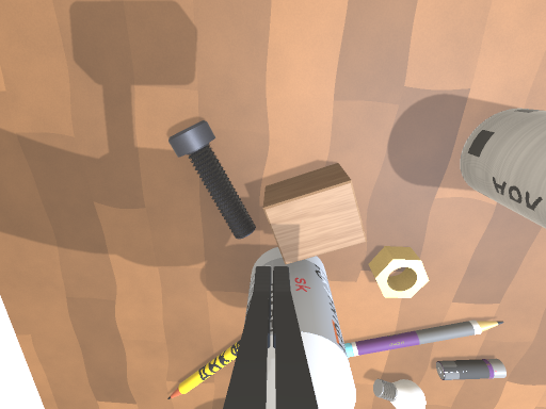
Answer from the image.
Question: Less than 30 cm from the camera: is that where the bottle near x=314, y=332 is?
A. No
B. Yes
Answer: B.

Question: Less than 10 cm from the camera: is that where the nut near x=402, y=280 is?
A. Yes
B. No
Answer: B.

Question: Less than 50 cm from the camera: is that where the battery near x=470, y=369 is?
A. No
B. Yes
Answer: B.

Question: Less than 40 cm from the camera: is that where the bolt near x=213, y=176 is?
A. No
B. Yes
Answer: B.

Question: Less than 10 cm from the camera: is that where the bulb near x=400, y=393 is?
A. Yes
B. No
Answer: B.

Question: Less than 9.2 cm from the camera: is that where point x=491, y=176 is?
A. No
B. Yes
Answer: A.

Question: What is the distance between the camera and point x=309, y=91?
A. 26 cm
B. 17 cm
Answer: B.

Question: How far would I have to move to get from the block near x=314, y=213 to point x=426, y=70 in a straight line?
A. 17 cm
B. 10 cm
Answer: B.

